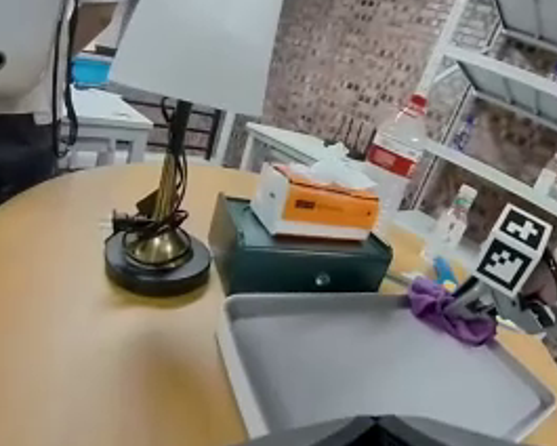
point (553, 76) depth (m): 1.265
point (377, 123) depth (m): 2.126
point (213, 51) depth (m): 0.268
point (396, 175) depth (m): 0.587
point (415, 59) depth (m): 1.910
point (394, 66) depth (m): 2.021
